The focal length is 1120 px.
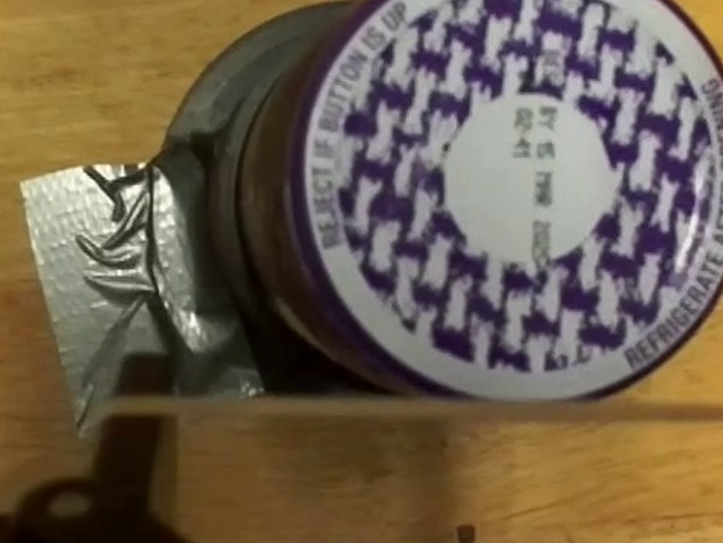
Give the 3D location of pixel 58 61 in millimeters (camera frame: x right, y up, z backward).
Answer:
(-76, 53, -275)

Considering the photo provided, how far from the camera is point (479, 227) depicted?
0.15 metres

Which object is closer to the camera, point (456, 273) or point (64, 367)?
point (456, 273)

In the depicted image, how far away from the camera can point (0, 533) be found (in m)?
0.11

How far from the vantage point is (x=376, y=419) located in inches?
11.66

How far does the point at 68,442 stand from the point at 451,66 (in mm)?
169

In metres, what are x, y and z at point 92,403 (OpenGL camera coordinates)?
(-0.068, -0.033, -0.280)

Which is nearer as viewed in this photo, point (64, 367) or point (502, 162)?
point (502, 162)

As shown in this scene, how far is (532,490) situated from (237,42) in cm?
14.1

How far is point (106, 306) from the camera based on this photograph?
0.916 ft

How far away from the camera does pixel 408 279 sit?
6.02 inches

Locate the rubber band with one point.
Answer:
(473, 413)

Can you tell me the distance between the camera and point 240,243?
261mm

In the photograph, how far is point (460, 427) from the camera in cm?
30.1

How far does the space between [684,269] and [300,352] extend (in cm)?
14.3

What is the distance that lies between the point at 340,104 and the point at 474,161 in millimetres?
20

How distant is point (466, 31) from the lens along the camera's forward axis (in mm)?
154
